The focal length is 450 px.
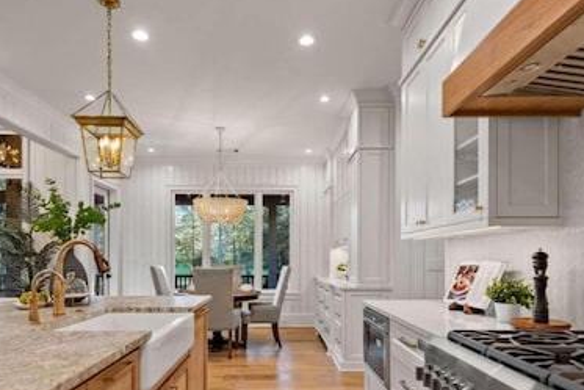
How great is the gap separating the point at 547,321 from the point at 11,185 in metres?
6.55

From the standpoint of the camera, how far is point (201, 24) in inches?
137

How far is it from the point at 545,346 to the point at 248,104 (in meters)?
4.32

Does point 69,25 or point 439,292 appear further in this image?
point 439,292

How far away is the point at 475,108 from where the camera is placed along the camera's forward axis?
6.23 feet

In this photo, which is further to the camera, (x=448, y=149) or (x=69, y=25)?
(x=69, y=25)

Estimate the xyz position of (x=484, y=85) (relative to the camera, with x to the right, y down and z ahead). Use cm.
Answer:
(65, -36, 160)

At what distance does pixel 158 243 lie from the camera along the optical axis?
7.69 m

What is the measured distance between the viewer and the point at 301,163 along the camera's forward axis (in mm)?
8028

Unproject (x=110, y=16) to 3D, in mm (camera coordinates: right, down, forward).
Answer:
(-1300, -1251, 3328)

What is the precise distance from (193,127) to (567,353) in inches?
216

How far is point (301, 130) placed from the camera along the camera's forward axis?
6311mm

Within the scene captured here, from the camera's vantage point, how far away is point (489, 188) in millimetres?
1980

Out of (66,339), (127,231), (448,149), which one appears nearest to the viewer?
(66,339)

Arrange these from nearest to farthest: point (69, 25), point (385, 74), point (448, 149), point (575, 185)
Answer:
point (575, 185)
point (448, 149)
point (69, 25)
point (385, 74)

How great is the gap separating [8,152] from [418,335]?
248 inches

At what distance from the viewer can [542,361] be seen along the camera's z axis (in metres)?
1.18

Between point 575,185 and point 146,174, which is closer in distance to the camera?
point 575,185

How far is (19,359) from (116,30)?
9.71 feet

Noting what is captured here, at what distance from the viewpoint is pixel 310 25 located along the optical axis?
138 inches

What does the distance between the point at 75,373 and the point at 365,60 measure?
11.9 ft

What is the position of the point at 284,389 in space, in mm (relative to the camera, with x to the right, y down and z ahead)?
(-73, 1770, 3899)

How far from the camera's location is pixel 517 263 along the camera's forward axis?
235 cm
